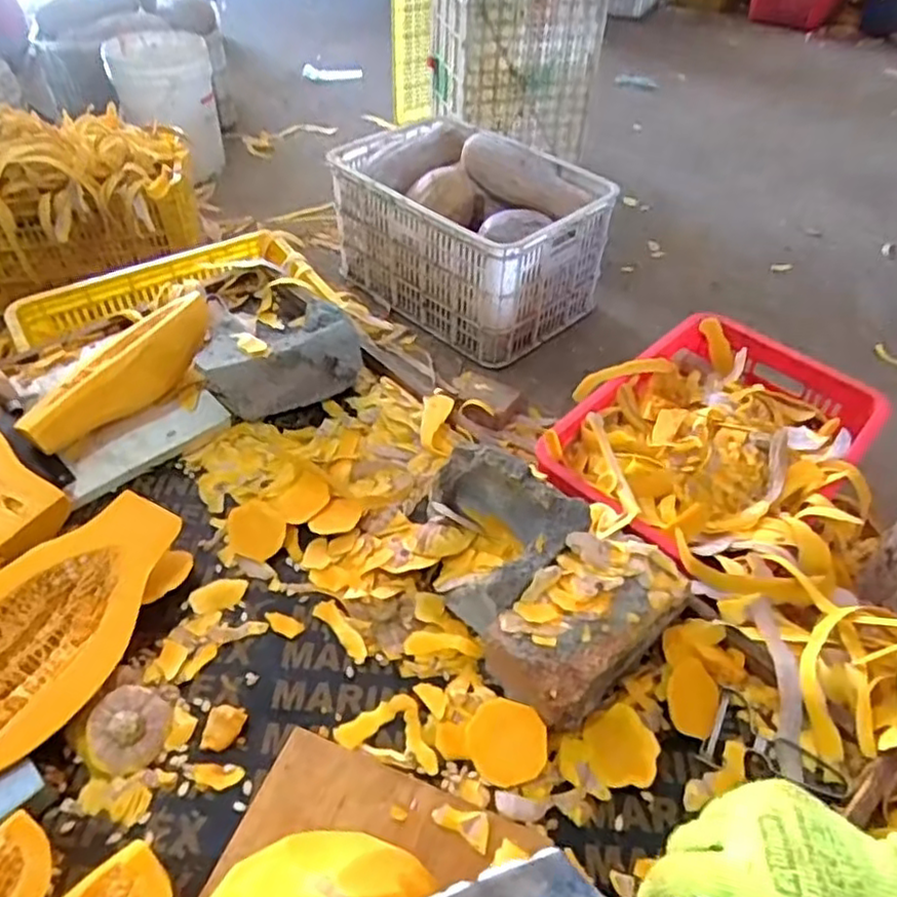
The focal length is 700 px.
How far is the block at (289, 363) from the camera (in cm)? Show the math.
Edges: (196, 369), (359, 338)
Real size ≈ 24.8 cm
Size in pixels = √((359 − 196)² + (369 − 338)²) = 166 px
Depth = focal length × real size ÷ size in pixels = 700 × 24.8 ÷ 166 = 104.6 cm
